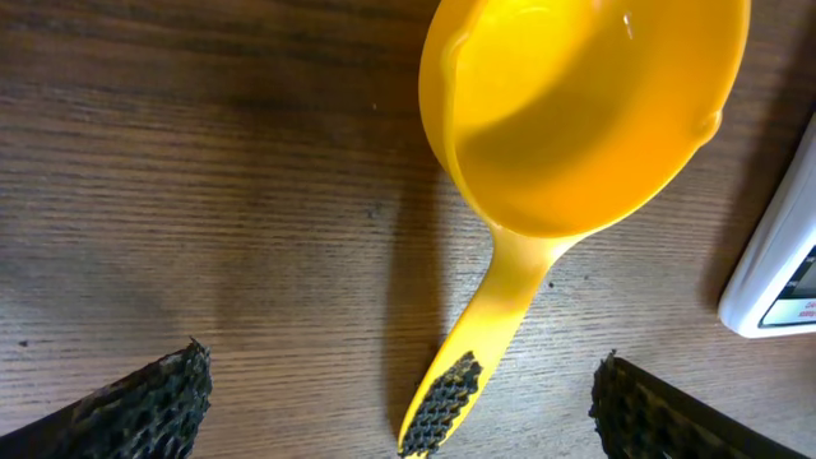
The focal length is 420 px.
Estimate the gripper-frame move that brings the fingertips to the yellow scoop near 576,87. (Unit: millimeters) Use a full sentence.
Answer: Relative to the jaws and in their own frame, the yellow scoop near 576,87 is 43 mm right, 59 mm up and 39 mm forward.
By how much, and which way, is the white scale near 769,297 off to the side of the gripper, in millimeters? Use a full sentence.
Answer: In the left-right direction, the white scale near 769,297 is displaced from the claw by 136 mm right.
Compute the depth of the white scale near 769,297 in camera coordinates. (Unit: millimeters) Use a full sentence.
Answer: The distance between the lens and the white scale near 769,297 is 153 mm.
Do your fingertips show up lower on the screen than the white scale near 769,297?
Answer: Yes.
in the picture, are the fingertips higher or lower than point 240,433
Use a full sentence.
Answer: In the picture, the fingertips appear higher than point 240,433.
